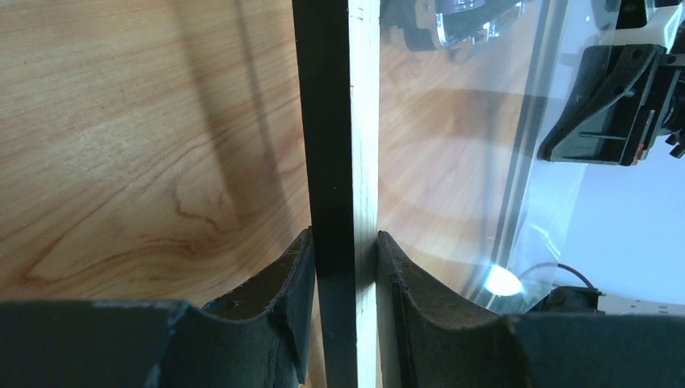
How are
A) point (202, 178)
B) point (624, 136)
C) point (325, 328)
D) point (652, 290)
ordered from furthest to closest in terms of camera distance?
point (652, 290) > point (624, 136) > point (325, 328) > point (202, 178)

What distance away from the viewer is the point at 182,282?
0.391 feet

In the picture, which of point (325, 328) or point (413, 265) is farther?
point (325, 328)

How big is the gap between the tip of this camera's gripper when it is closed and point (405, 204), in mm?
112

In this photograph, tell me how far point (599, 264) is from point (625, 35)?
2.055 ft

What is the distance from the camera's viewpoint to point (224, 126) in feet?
0.406

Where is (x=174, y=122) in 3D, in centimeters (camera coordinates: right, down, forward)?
(-5.5, -2.3, 10.9)

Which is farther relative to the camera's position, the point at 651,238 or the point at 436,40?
the point at 651,238

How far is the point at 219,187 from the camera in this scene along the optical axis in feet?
0.411

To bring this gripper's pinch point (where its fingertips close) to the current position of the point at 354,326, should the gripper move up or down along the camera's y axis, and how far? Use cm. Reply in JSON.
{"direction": "down", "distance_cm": 3.4}

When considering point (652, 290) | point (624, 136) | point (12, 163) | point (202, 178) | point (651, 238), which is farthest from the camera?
point (652, 290)

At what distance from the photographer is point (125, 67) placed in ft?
0.312

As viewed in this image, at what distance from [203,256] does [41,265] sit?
4.5 centimetres

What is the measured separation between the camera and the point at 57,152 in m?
0.086

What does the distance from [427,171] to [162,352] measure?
261mm

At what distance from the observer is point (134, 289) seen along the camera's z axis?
107 millimetres

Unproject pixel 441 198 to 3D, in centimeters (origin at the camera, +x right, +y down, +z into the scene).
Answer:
(8.2, 0.1, 31.0)

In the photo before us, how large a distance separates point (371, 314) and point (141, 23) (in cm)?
13.0

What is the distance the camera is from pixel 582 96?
29.9 cm

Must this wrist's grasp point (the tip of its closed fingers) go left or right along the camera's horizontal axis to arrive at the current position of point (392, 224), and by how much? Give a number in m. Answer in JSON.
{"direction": "right", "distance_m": 0.031}

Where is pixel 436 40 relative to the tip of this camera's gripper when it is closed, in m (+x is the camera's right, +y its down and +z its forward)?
(0.047, -0.100, 0.032)

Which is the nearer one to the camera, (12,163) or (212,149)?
(12,163)

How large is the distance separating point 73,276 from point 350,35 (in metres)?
0.098

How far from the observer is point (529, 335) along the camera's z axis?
3.2 centimetres

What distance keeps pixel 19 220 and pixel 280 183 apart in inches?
3.32

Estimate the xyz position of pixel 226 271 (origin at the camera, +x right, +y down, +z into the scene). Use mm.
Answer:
(-47, 28, 134)

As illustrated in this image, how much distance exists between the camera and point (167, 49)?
0.339 feet
